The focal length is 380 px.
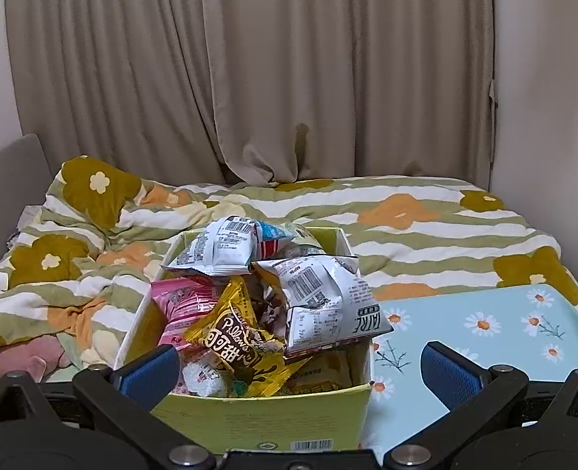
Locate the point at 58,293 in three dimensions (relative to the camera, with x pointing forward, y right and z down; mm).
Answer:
(814, -582, 138)

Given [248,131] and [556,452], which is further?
[248,131]

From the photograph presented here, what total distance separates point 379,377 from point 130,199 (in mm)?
1092

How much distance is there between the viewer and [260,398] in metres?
0.296

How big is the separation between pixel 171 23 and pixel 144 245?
0.887 metres

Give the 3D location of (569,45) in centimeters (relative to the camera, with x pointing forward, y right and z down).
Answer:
(88.5, 93.3, -66.6)

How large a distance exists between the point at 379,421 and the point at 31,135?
5.682 feet

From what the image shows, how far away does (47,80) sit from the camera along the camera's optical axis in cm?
131.1

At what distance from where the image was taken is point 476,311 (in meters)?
0.548

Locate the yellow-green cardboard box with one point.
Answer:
[255, 420]

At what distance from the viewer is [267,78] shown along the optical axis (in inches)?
54.86

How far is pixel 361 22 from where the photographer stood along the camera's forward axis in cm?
138.0

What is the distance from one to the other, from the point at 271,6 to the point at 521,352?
139.7 centimetres

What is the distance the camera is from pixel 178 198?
1.370 metres

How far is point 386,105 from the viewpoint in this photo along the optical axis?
5.001 feet

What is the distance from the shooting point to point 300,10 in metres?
1.271

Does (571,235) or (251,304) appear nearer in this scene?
(251,304)

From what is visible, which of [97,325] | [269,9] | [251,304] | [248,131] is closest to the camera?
[251,304]
